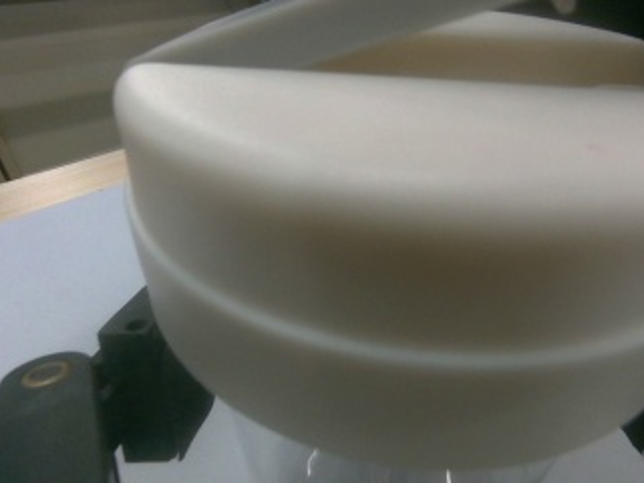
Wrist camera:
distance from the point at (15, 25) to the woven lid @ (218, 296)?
No woven lid in view, so I can't say.
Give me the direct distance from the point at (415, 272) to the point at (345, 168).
1.0 cm
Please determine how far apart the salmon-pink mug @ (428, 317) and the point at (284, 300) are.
I don't see a salmon-pink mug.
